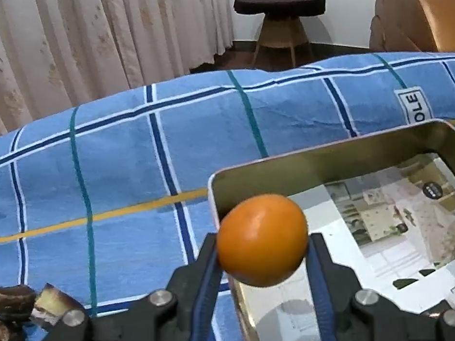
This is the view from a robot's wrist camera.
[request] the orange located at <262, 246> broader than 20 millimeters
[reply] Yes.
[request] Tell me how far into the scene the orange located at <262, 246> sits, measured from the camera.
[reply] 98 millimeters.
